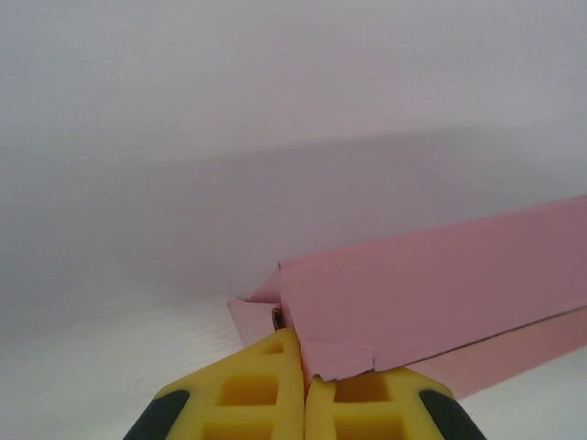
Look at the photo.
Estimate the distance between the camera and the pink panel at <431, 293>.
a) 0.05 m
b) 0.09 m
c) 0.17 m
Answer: b) 0.09 m
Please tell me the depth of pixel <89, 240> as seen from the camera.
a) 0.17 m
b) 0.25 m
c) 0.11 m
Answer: a) 0.17 m
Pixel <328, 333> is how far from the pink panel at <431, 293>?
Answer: 0.03 m
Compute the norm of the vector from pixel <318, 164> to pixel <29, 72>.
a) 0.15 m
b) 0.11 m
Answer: a) 0.15 m
